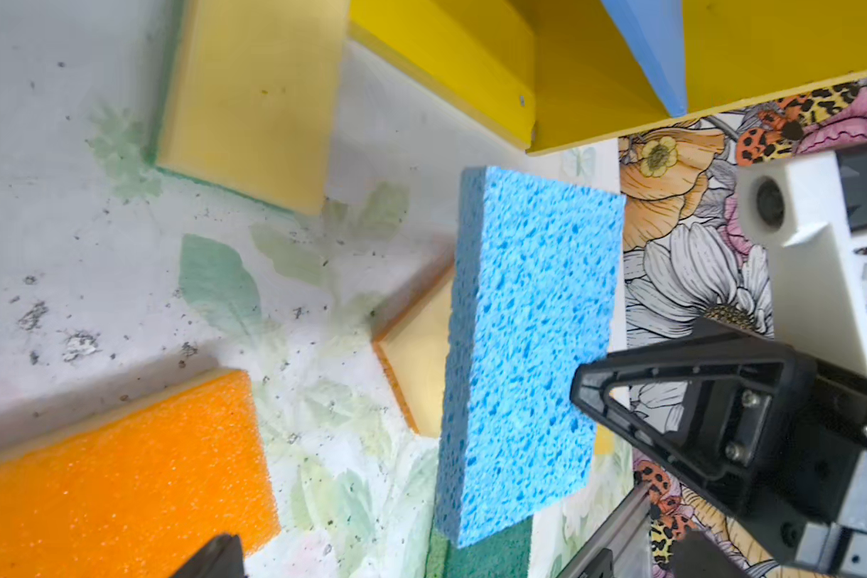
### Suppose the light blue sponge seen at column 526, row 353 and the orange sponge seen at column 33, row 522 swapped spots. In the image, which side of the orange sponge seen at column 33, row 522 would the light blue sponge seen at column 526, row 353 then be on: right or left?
Left.

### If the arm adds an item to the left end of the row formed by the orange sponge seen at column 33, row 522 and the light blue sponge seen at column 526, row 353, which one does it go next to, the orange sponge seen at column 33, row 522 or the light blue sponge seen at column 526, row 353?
The orange sponge.

